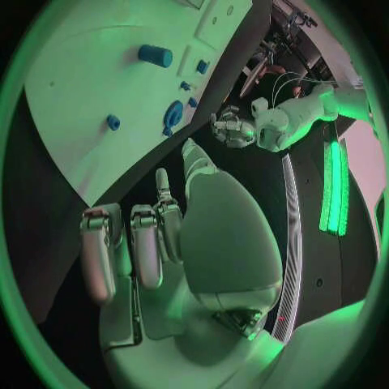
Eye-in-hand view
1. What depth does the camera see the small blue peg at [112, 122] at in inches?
Looks like 3.8in.
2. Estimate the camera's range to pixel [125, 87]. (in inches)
Close to 3.6in.
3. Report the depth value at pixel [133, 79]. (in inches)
About 3.7in.
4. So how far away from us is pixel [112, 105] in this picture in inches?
The camera is 3.7in from pixel [112, 105].
